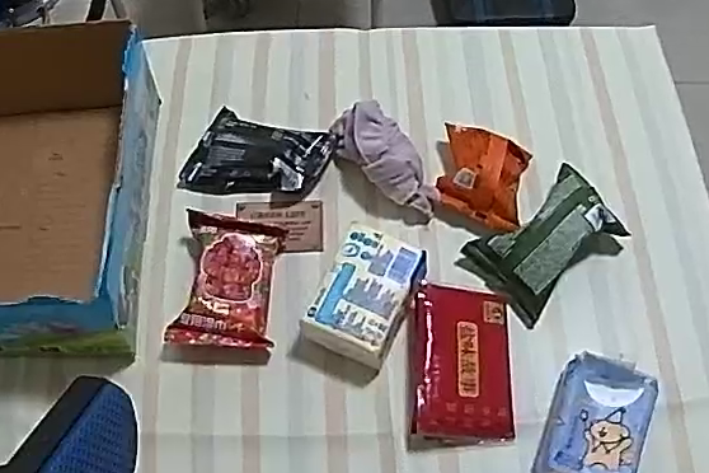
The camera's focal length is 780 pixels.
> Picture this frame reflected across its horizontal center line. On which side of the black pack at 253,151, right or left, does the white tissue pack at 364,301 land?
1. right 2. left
1.
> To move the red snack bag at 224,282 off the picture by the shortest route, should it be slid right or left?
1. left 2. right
1.
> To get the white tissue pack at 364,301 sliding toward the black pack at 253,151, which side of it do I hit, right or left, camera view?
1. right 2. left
1.
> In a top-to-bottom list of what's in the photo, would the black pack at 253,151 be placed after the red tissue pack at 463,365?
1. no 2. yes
1.
